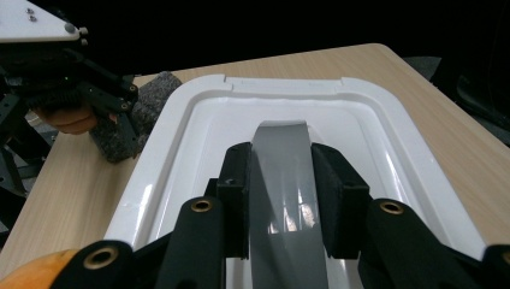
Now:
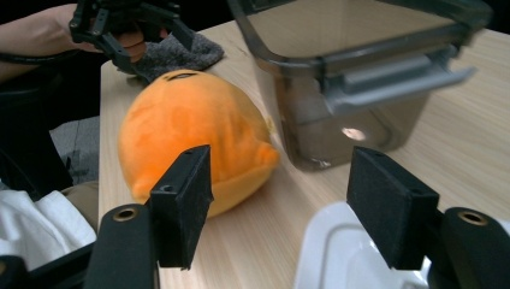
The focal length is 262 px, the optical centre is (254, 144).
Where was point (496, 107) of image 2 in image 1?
out of view
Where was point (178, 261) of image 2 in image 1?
on the gripper
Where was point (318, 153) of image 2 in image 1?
out of view
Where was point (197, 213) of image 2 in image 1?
on the gripper
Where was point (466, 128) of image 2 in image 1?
out of view
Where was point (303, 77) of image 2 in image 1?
out of view
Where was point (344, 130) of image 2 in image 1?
out of view
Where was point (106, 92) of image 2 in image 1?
[61, 140]
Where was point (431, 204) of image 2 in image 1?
on the gripper
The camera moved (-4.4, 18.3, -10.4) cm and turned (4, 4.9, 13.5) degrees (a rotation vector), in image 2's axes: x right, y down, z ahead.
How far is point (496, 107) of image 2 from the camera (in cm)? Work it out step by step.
In image 1: out of view, so can't triangulate
Depth ≈ 28.5 cm
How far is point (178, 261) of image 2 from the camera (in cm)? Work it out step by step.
In image 1: it moves with the camera, so can't triangulate
Depth ≈ 7.2 cm
